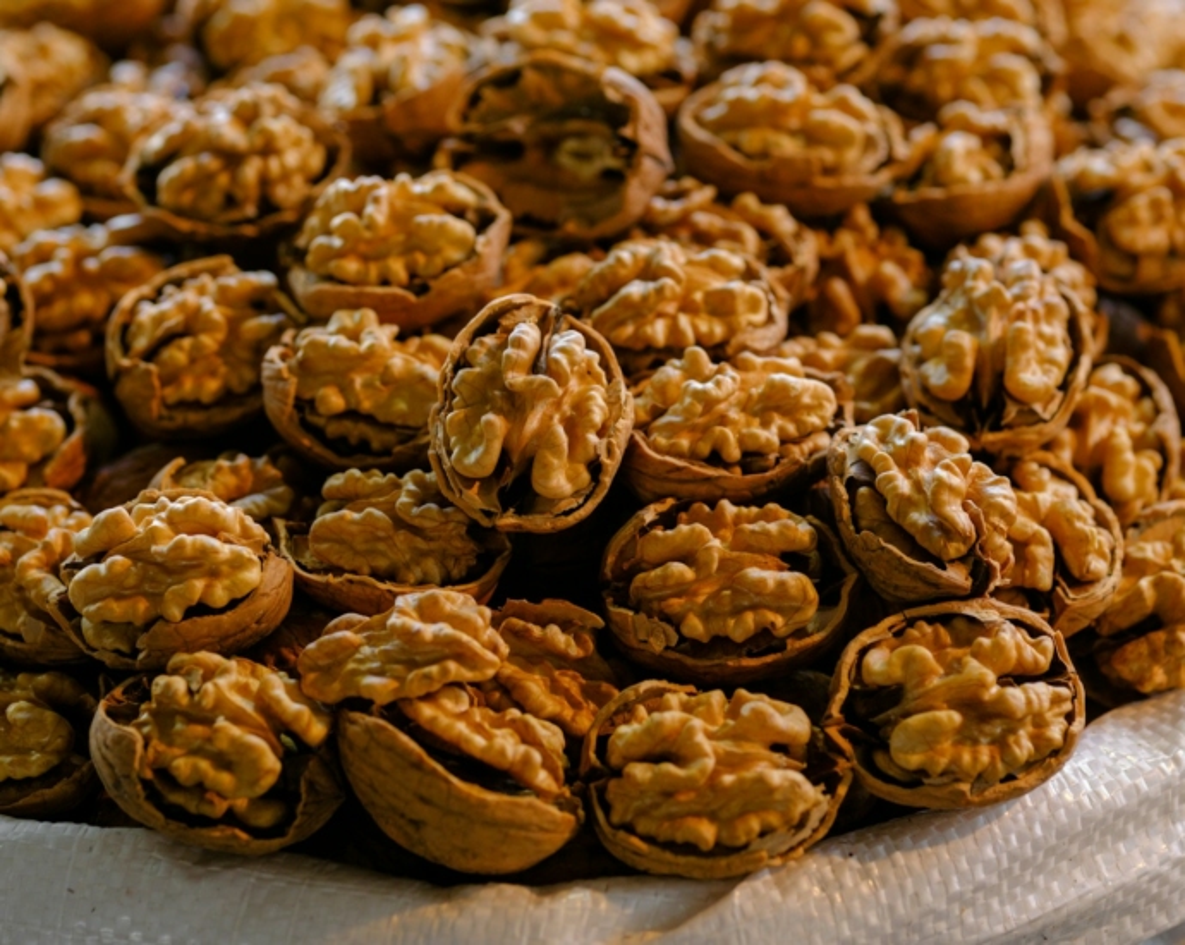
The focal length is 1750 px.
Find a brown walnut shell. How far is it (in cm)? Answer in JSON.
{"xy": [684, 853], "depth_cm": 25.5}
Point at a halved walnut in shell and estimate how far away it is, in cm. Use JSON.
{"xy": [461, 722], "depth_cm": 25.3}
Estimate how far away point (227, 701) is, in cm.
25.5
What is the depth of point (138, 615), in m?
0.263
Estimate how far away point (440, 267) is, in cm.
31.0
